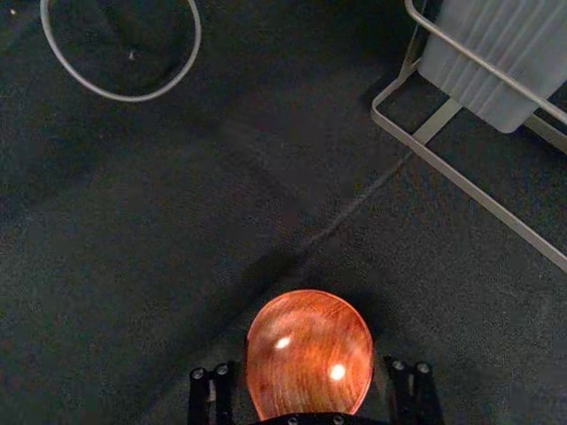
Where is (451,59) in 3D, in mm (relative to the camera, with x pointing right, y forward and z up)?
(78, 161, 72)

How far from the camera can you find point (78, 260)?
0.699 ft

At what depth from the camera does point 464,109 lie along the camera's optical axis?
225 millimetres

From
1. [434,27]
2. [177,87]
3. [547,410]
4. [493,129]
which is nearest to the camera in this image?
[434,27]

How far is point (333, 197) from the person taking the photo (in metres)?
0.21

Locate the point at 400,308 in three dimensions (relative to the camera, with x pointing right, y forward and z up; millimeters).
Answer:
(65, 192, -53)

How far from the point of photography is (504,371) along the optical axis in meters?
0.18

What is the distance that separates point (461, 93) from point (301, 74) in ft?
0.36

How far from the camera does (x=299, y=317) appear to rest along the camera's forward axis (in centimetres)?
16.7

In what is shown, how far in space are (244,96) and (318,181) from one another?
8.1 cm

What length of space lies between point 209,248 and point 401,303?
0.378 feet

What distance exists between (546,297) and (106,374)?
244mm

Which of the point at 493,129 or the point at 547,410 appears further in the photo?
the point at 493,129

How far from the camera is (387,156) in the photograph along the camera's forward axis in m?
0.22

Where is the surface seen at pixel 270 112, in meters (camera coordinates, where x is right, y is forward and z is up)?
(-0.008, 0.234, 0.067)

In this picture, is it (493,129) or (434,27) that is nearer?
(434,27)

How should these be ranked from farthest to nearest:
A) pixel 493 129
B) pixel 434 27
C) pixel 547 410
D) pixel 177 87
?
pixel 177 87
pixel 493 129
pixel 547 410
pixel 434 27

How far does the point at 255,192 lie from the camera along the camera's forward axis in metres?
0.22

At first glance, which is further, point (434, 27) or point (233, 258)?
point (233, 258)

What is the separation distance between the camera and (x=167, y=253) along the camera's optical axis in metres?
0.21

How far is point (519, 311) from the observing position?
0.19m

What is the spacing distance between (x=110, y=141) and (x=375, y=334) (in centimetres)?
20.9

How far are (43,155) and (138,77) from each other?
85mm
